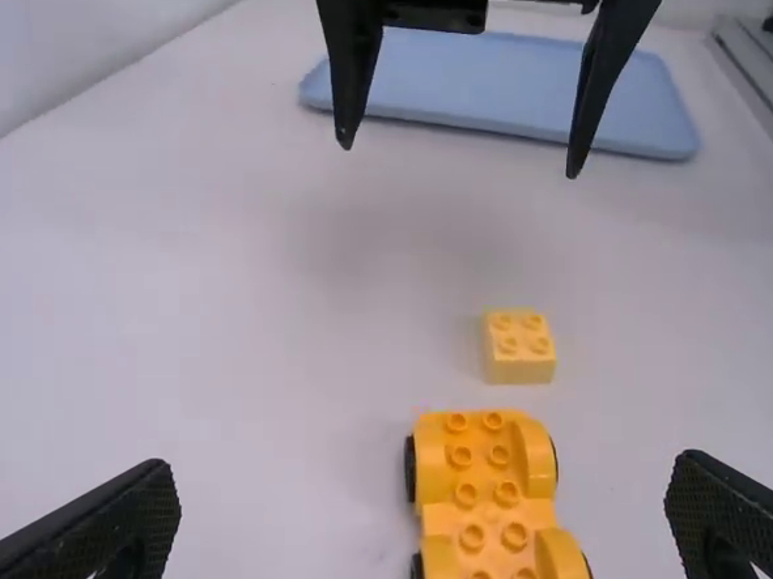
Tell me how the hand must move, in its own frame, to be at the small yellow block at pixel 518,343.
Right by 1.9 in; down by 2.5 in; forward by 6.1 in
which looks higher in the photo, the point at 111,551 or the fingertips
The fingertips
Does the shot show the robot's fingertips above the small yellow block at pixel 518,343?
Nope
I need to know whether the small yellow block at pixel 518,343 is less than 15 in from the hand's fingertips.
Yep
